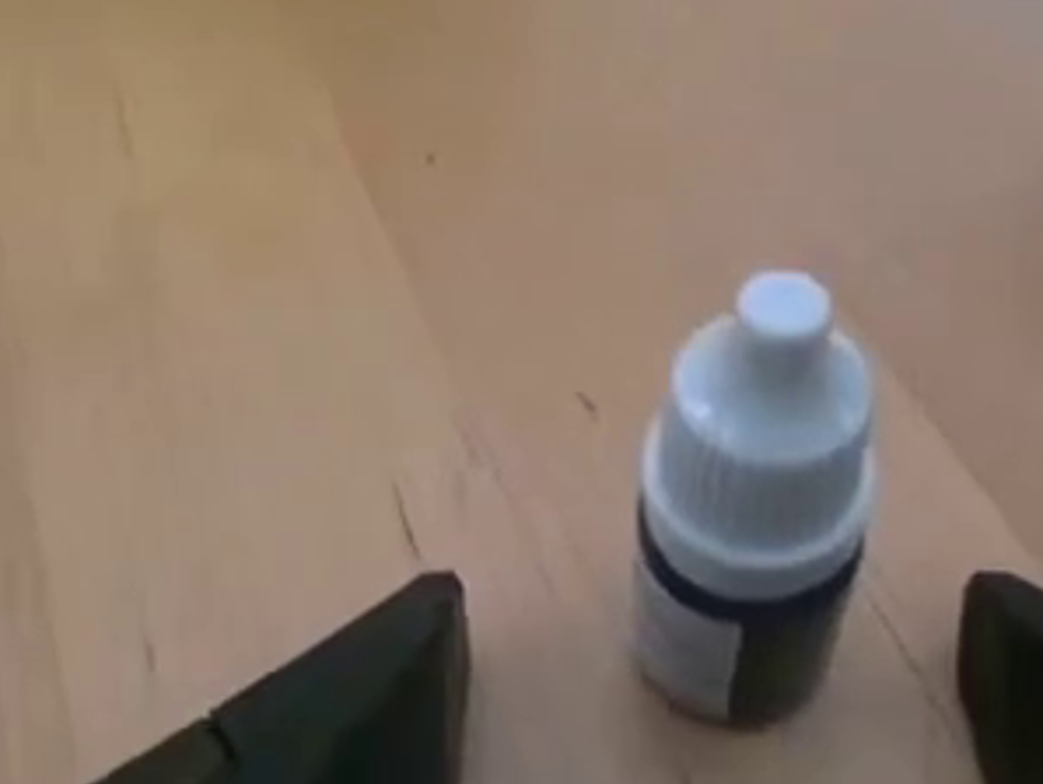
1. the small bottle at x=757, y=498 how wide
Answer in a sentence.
Width-wise, the small bottle at x=757, y=498 comes in at 1.6 cm.
